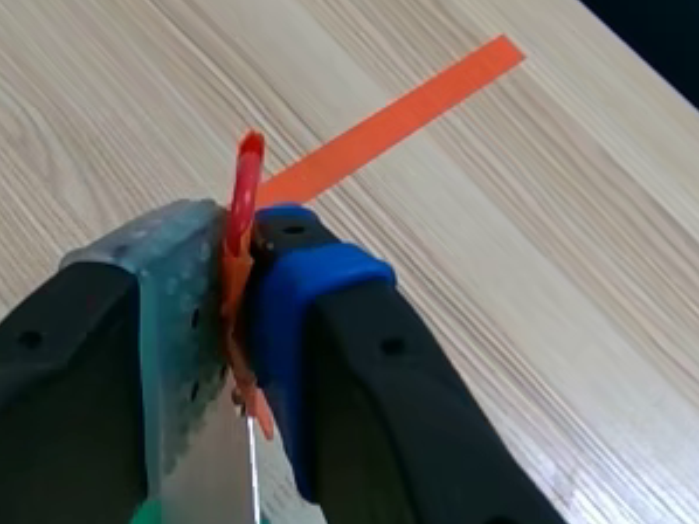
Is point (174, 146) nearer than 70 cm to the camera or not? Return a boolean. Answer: true
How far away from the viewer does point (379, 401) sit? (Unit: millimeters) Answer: 83 mm
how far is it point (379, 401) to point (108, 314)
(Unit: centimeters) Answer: 3.1 cm
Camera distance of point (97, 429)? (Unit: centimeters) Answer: 9.5 cm
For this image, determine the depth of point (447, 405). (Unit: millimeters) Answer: 82 mm
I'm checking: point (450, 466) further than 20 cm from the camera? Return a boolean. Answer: false
